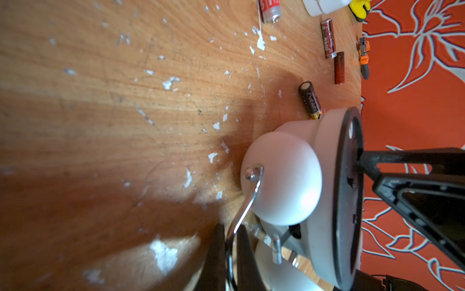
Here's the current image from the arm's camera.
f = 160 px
A robot reported the small brown cylinder near <339, 70> as the less distant object compared with the red battery near <270, 9>. Was that report accurate?
Answer: no
If the camera may only move in a straight line, which of the thin metal handle near <254, 174> or the small brown cylinder near <339, 70> is the shorter trip to bump?
Answer: the thin metal handle
Turn the picture upside down. Is the small brown cylinder near <339, 70> now to the right or left of the thin metal handle near <254, 174>?
Answer: left
Measured horizontally, which side edge of the photo is a shorter distance from the small brown cylinder near <339, 70>: right or left?
Answer: right
